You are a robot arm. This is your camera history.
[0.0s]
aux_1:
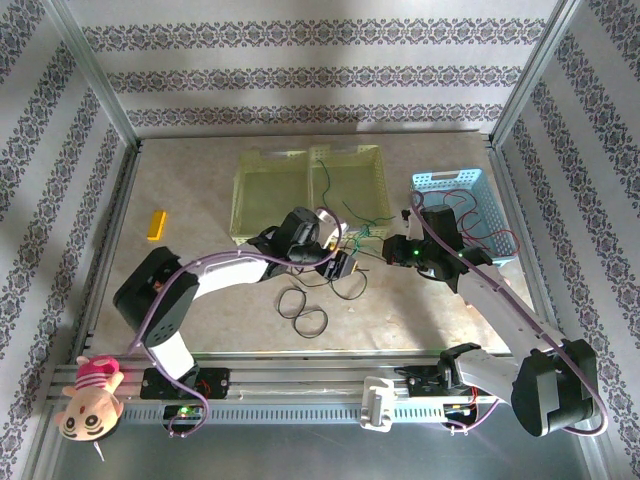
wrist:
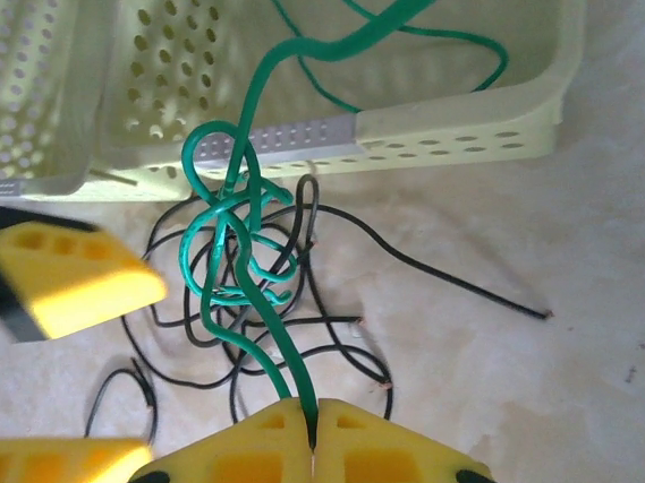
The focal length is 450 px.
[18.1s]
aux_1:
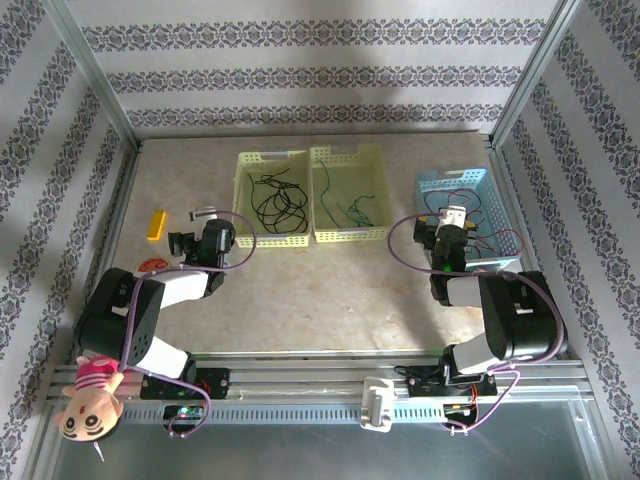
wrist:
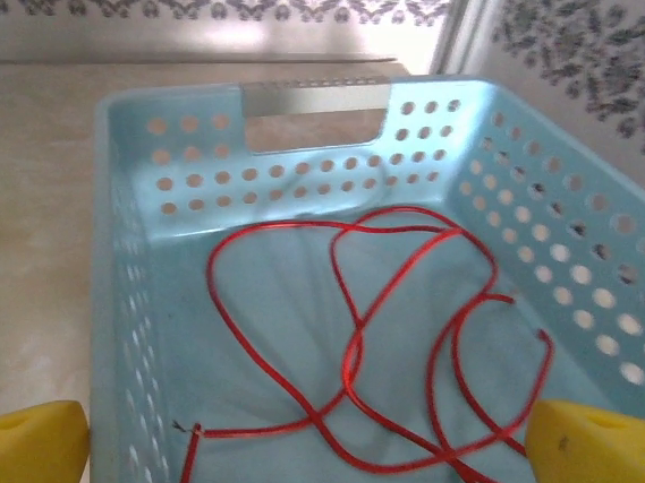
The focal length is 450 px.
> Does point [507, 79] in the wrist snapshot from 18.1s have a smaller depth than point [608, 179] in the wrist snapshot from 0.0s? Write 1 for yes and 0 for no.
0
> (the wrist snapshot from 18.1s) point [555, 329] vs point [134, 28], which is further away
point [134, 28]
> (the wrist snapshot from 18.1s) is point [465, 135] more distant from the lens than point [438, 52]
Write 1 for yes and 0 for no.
0
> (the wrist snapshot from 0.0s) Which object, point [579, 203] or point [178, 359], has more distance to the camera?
point [178, 359]
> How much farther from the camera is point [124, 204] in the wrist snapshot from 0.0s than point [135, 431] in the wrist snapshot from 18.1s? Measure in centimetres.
22.6
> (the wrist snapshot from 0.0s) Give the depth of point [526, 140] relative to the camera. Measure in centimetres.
17.6
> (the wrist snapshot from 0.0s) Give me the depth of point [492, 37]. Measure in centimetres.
21.3
